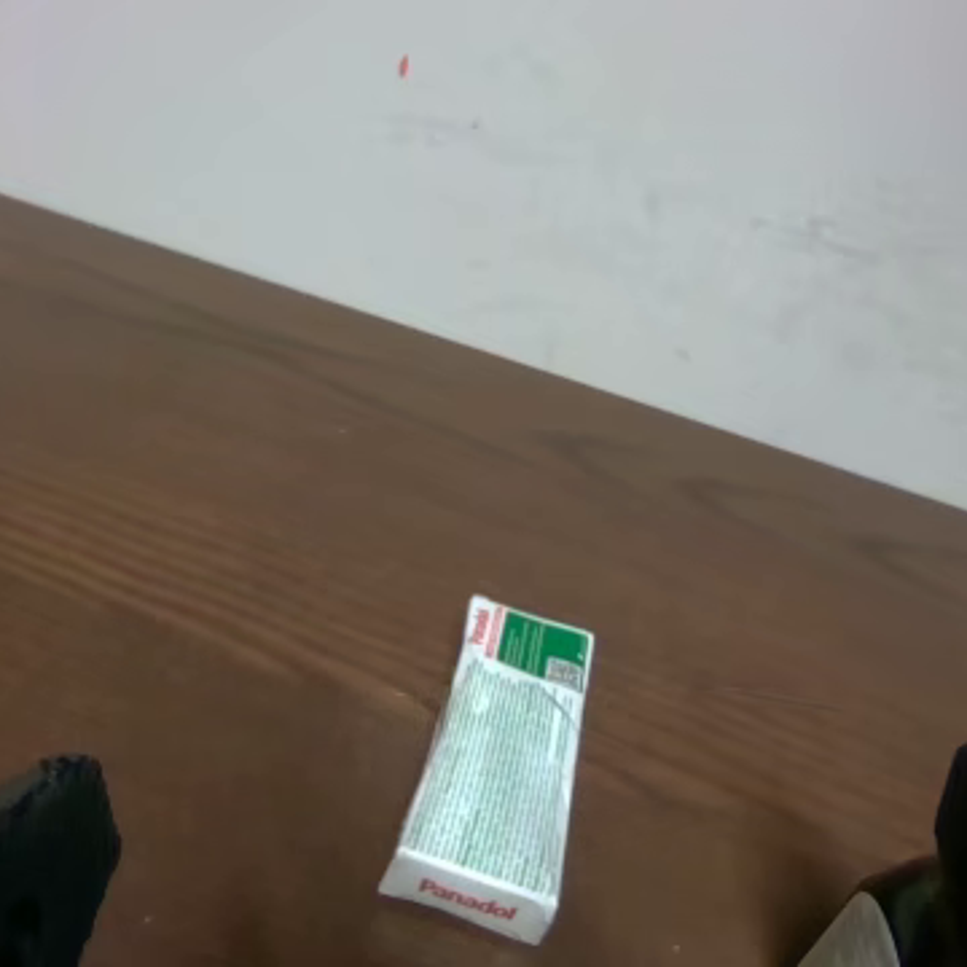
Q1. Do you know how wide the green-and-white box is, in cm?
A1. Just about 4.6cm.

